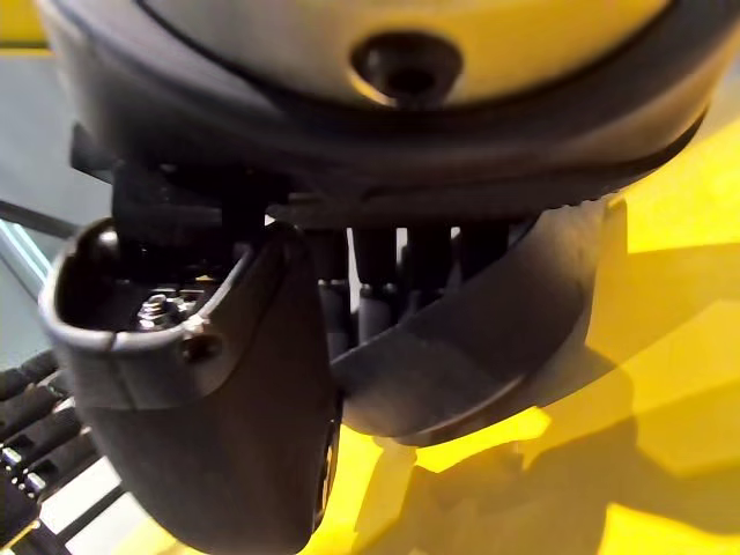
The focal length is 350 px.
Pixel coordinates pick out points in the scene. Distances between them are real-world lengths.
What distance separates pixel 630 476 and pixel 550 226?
2.58 inches

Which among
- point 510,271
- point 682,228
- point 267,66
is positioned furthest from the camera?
point 682,228

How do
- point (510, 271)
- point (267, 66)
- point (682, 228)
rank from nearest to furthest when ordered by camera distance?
point (267, 66), point (510, 271), point (682, 228)

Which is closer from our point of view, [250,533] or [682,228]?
[250,533]

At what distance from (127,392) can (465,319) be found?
0.068 metres

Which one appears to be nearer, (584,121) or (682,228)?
(584,121)

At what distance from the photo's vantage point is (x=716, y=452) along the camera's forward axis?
0.079 meters

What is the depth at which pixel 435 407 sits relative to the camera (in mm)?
94

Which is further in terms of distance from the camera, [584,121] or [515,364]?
[515,364]

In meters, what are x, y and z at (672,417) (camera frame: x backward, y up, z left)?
(-0.090, -0.035, -0.076)

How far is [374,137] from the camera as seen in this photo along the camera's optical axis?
0.183ft

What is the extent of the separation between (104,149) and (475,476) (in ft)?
0.407

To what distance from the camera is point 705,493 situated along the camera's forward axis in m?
0.076

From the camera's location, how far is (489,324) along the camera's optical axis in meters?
0.086

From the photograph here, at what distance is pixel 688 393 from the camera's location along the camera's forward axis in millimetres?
91

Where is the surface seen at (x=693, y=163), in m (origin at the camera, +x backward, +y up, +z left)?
(-0.138, 0.047, -0.125)

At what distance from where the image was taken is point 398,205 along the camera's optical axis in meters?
0.064

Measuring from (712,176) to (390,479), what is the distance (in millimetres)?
163

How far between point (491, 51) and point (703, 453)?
0.327ft

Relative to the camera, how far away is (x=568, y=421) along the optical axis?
0.337ft

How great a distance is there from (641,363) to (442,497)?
0.073m

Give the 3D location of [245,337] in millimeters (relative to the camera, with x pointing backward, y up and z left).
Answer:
(-57, -9, 21)

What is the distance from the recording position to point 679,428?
0.087 meters
